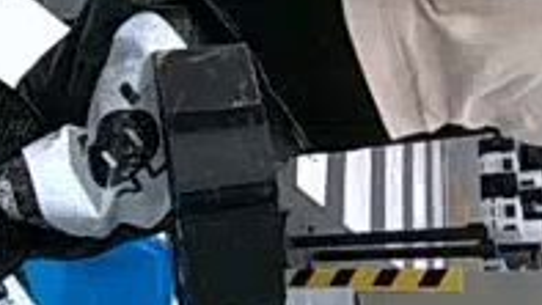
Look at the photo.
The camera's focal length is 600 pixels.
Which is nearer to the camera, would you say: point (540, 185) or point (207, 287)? point (207, 287)
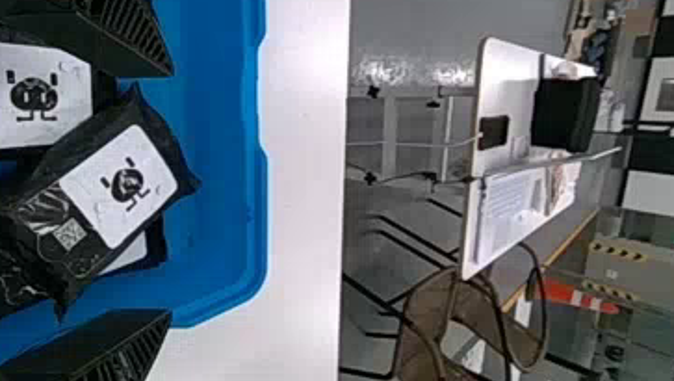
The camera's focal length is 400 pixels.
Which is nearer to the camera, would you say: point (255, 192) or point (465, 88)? point (255, 192)
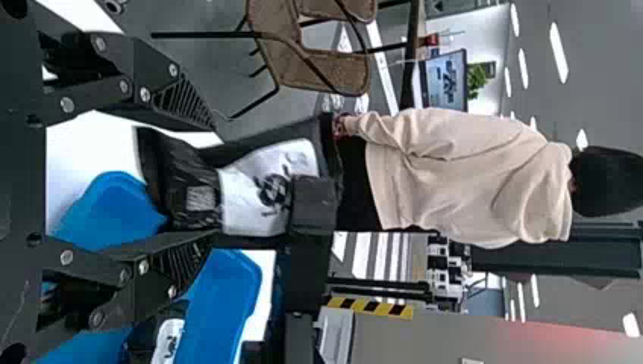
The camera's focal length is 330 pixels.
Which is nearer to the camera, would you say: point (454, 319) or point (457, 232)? point (457, 232)
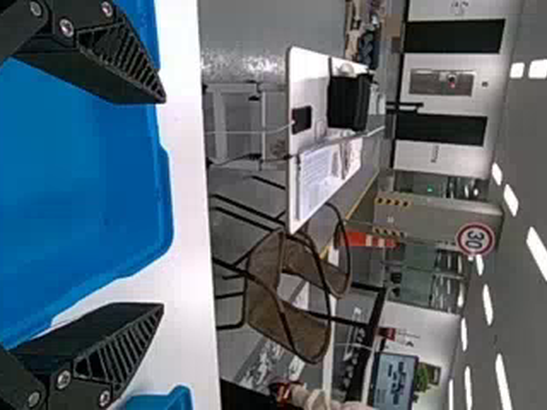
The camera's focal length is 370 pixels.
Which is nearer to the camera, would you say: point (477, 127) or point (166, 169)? point (166, 169)
